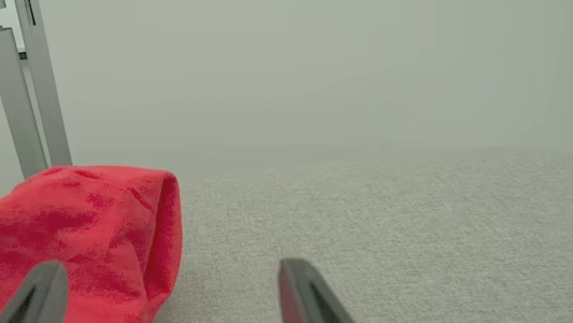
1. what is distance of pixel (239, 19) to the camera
Estimated at 71.0 centimetres.
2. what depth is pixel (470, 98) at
81.6 centimetres.
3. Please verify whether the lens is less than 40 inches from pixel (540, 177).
yep
